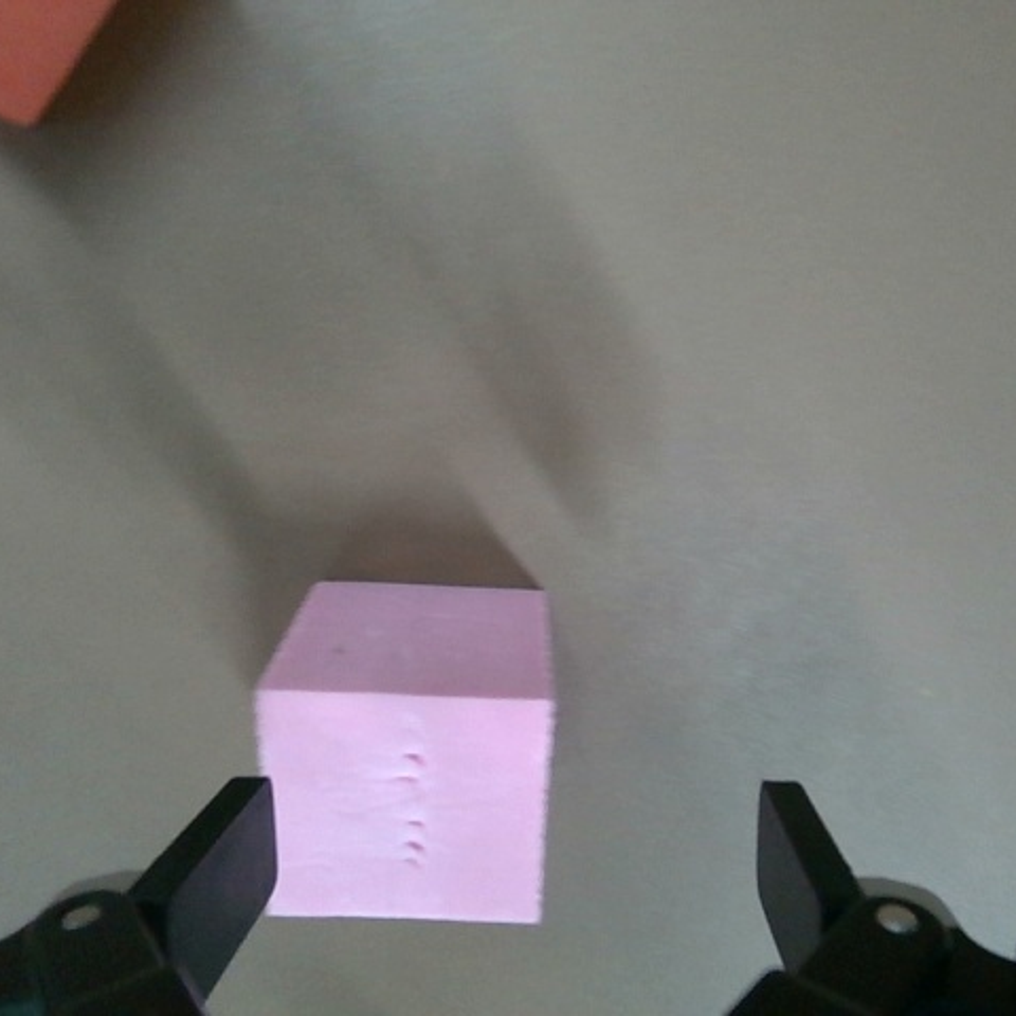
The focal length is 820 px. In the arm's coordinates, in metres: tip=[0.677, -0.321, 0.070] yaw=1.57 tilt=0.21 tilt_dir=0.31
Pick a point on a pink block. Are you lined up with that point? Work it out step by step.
Pink block: pixel (411, 773)
Going straight down, the gripper lands at: (515, 778)
Error right in the image ≈ -0.023 m
Error up in the image ≈ 0.002 m
Image right, in the arm's axes = (cos(yaw), sin(yaw)) = (cos(1.57), sin(1.57)) = (0.001, 1.000)
Image up, in the arm's axes = (-sin(yaw), cos(yaw)) = (-1.000, 0.001)
Move = error right × image right + error up × image up = -0.023 × (0.001, 1.000) + 0.002 × (-1.000, 0.001) = (-0.002, -0.023) m
Goal = tip + move = (0.677, -0.321) + (-0.002, -0.023) = (0.675, -0.344) m
Length of the move = √((-0.002)² + (-0.023)²) = 0.023 m
Lined up (within 0.02 m)? 0.023 ≥ 0.02, so no
